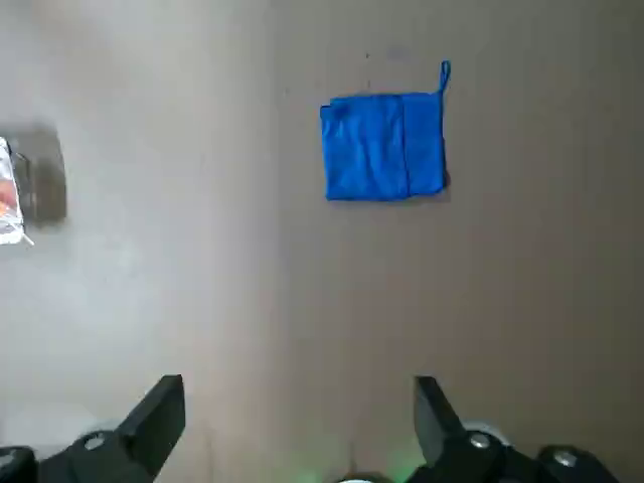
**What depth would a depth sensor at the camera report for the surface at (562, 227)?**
57.5 centimetres from the camera.

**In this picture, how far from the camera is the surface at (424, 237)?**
Around 58.3 centimetres.

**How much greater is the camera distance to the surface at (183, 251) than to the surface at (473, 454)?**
It's 50.5 centimetres deeper.

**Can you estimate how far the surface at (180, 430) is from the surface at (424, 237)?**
roughly 49.6 centimetres

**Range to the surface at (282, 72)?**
I'd estimate 55.0 centimetres.

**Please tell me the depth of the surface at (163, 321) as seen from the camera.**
Approximately 61.6 centimetres.

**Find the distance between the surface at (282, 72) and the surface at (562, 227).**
About 46.9 centimetres.

